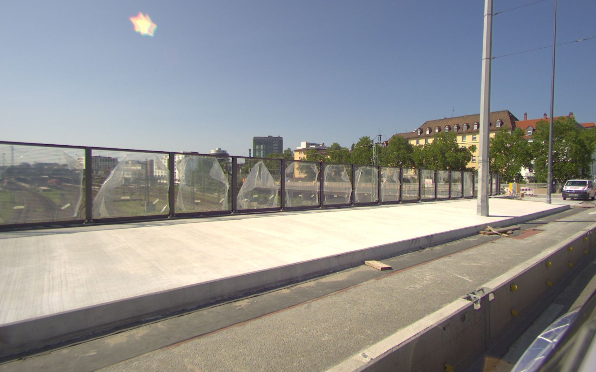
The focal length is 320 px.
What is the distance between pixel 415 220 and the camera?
32.8 feet

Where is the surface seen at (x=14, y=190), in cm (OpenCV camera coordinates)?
(-612, 10, 675)

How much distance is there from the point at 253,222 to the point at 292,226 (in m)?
1.11

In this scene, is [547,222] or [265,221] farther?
[547,222]

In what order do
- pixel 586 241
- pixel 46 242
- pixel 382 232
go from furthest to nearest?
1. pixel 382 232
2. pixel 586 241
3. pixel 46 242

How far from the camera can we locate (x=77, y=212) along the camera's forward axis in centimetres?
749

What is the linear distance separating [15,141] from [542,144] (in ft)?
288

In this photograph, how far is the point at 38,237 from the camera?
19.7ft

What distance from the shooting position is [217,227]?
7649mm

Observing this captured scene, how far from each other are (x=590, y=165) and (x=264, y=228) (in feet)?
296

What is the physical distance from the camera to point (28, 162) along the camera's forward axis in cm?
689

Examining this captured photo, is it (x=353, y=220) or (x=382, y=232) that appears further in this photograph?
(x=353, y=220)

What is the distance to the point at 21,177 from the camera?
684cm

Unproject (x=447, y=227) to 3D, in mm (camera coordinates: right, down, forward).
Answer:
(4216, 1123, 9003)

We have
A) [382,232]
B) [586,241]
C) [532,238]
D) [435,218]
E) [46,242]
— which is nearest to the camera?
[46,242]

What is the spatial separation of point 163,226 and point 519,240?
8900 mm

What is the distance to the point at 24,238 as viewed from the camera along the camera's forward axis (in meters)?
5.87

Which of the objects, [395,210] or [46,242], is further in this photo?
[395,210]

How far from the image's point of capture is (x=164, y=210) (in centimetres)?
876

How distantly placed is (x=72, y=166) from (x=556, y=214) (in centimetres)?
1963

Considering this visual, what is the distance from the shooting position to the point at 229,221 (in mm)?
8617

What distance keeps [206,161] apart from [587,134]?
85.3 m

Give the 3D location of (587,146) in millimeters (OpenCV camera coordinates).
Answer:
(60146, -7845, 66244)
